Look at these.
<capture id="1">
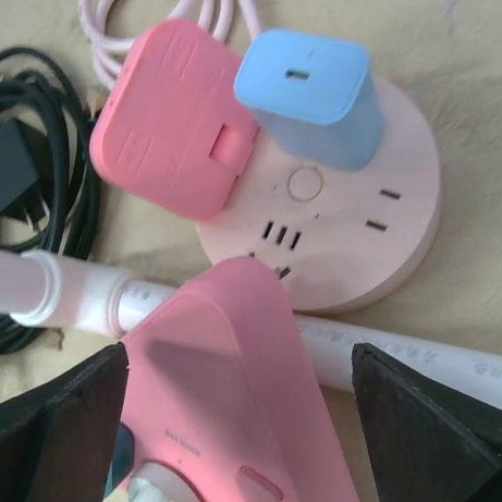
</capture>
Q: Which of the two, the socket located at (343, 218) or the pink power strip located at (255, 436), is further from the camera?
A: the socket
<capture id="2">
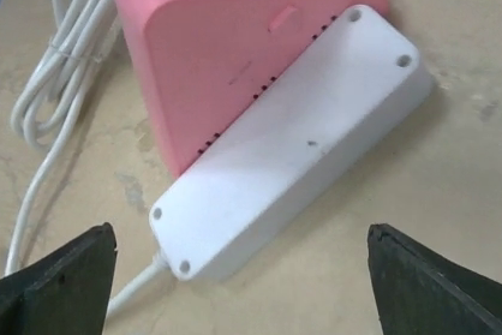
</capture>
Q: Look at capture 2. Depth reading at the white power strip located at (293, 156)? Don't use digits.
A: twenty-five centimetres
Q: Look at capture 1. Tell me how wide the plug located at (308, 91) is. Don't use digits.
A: six centimetres
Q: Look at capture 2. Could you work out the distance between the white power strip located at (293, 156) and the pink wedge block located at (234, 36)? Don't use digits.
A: six centimetres
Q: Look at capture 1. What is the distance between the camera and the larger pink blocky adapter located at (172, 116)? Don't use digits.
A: seventeen centimetres
